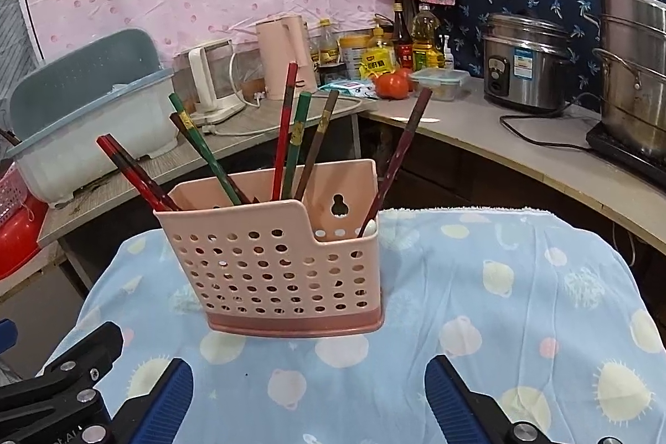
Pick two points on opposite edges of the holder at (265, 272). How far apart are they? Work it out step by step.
Physical span ≈ 16.0 cm
Edge pixels: (263, 170), (279, 336)
Span in the image = sqrt((279 - 263)^2 + (336 - 170)^2) = 167 px
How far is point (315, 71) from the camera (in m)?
0.960
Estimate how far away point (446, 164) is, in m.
0.794
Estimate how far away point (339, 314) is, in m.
0.315
